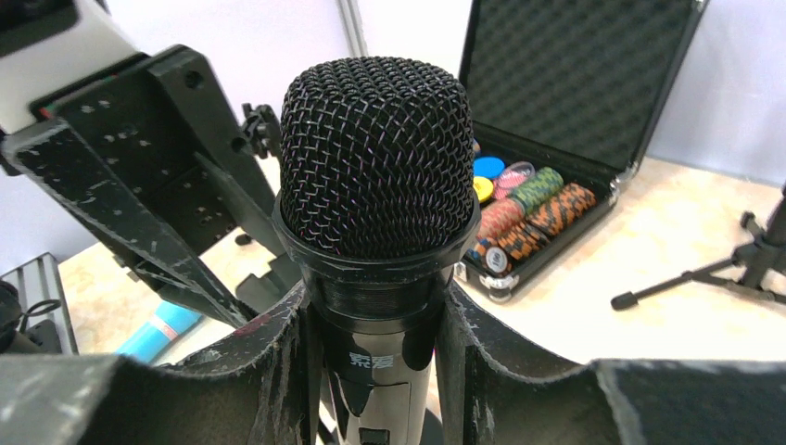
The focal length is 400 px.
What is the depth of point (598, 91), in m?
0.48
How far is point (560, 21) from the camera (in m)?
0.50
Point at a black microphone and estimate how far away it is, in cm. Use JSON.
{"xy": [377, 210], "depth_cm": 8.2}
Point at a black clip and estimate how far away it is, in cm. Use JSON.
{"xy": [260, 129], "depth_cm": 43.0}
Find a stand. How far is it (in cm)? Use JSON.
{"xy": [760, 255], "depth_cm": 32.6}
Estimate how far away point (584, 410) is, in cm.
4.1
